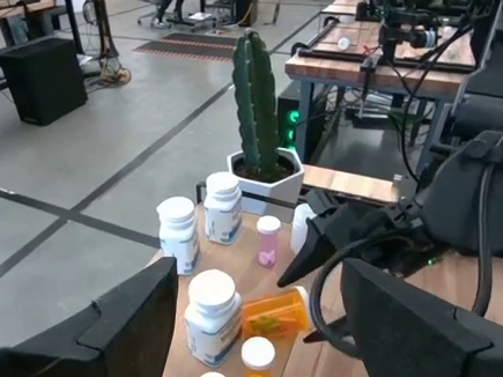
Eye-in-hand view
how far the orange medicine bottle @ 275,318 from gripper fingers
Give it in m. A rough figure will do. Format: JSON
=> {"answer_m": 0.26}
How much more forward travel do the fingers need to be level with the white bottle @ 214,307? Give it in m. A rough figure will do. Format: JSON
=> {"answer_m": 0.17}
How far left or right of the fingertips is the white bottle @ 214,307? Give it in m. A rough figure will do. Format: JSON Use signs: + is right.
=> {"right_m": -0.03}
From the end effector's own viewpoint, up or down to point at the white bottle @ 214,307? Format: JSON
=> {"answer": "down"}
